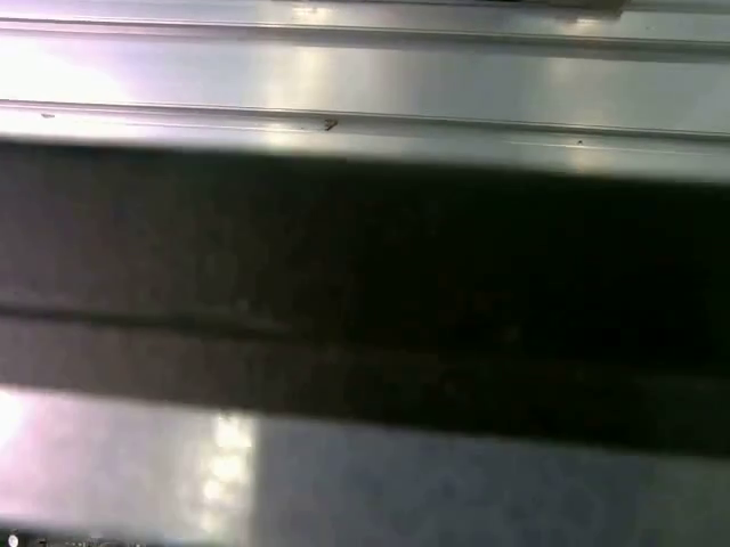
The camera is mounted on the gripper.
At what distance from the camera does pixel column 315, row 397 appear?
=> approx. 17.2 centimetres
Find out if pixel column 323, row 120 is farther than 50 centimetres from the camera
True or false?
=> false
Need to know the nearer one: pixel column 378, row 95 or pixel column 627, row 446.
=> pixel column 627, row 446
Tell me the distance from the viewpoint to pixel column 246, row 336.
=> approx. 17.7 centimetres
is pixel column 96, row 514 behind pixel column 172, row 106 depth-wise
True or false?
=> false
